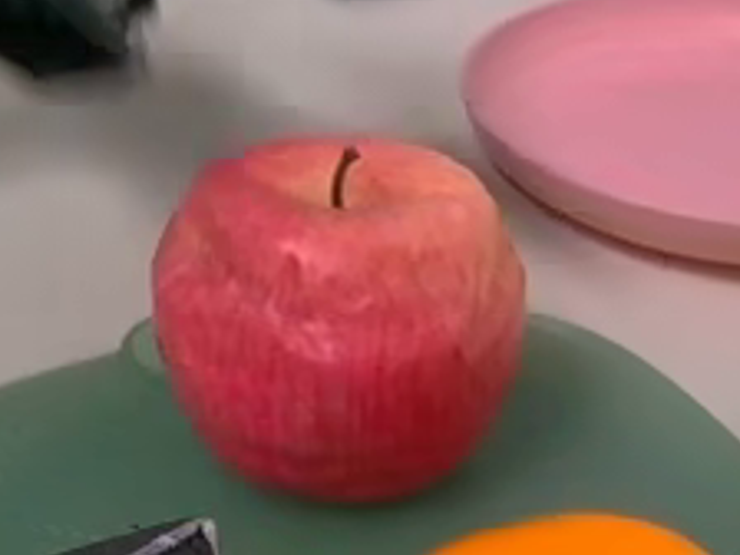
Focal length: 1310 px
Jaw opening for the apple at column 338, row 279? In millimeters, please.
Roughly 76 mm.
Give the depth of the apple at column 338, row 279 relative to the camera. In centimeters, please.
24.7 cm or so.
